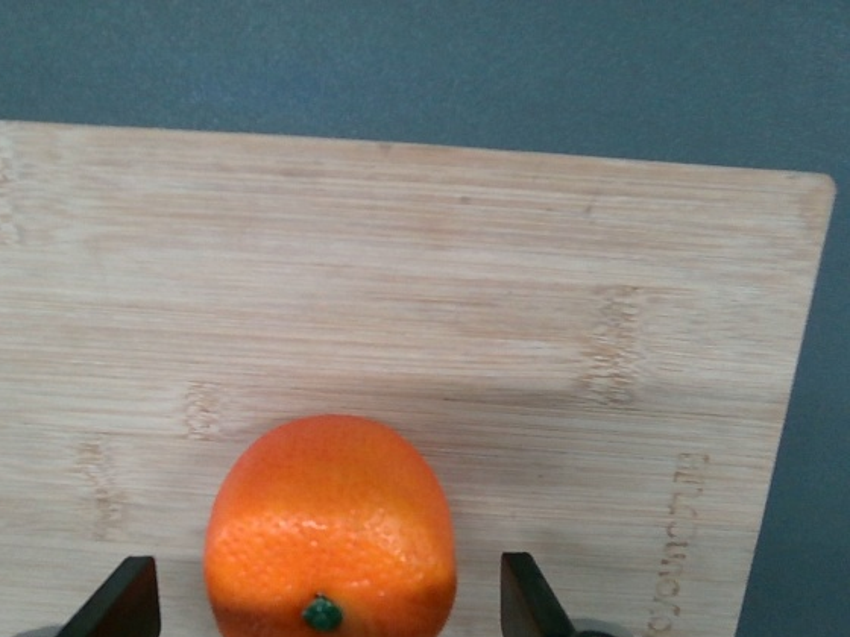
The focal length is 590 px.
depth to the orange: 13 cm.
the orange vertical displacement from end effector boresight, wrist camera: Up by 2 cm.
